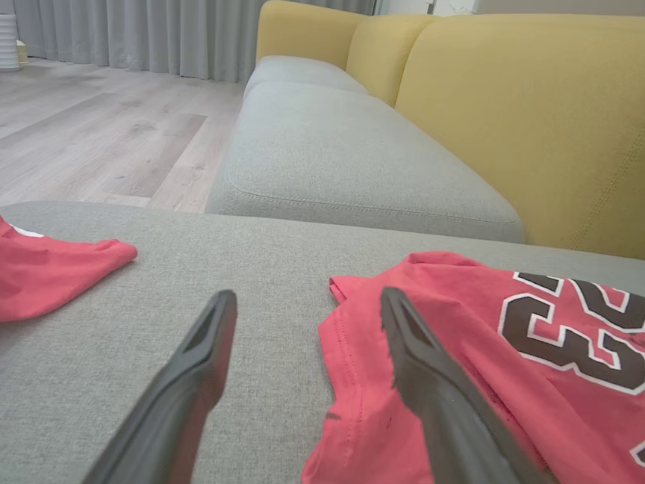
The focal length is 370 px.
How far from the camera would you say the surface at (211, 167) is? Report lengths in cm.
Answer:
The camera is 154.6 centimeters from the surface at (211, 167).
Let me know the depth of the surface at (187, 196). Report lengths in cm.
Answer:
Roughly 126.7 centimeters from the viewpoint.
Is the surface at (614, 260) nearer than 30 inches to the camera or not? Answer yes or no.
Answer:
Yes
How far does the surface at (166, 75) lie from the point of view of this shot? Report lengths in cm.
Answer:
331.7 centimeters from the camera.
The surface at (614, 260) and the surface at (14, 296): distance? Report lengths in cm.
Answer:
~64.0 centimeters
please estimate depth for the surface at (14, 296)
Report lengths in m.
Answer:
Around 0.224 meters.
